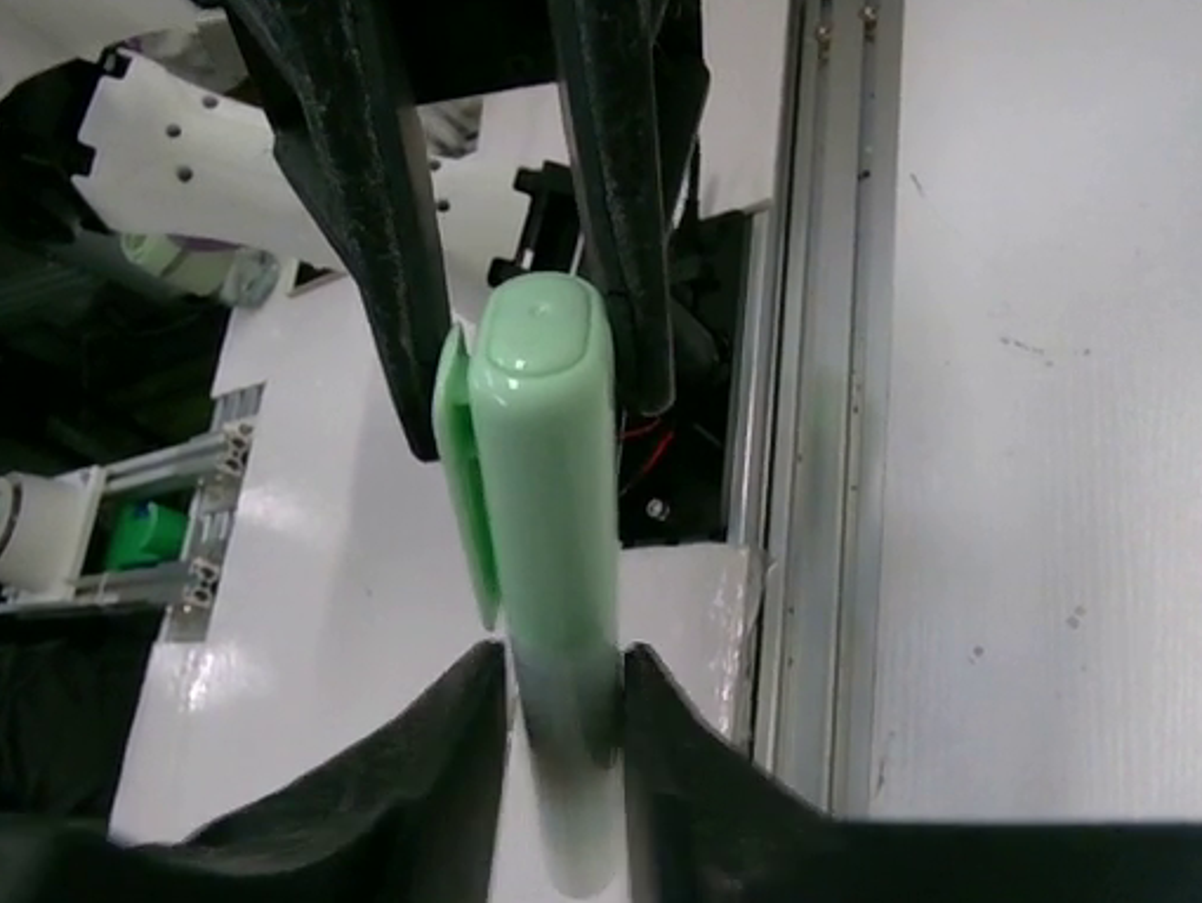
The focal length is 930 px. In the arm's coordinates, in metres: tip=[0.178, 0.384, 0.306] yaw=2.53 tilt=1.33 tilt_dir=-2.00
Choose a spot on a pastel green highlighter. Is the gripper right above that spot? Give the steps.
Pastel green highlighter: at (522, 401)
Going straight down, the gripper lands at: (1009, 821)
Gap right in the picture ~ 0.037 m (as if seen from straight overhead; perspective puts the point's pixel left of the landing spot)
Gap up in the picture ~ 0.008 m
Picture right, in the arm's axes = (cos(yaw), sin(yaw)) = (cos(2.53), sin(2.53)) = (-0.819, 0.574)
Picture up, in the arm's axes = (-sin(yaw), cos(yaw)) = (-0.574, -0.819)
Move = gap right * picture right + gap up * picture up = 0.037 * (-0.819, 0.574) + 0.008 * (-0.574, -0.819) = (-0.035, 0.015) m
Target = tip + move = (0.178, 0.384) + (-0.035, 0.015) = (0.143, 0.399) m
Length of the move = sqrt((-0.035)**2 + 0.015**2) = 0.038 m
Lined up (within 0.02 m)? 0.038 >= 0.02, so no
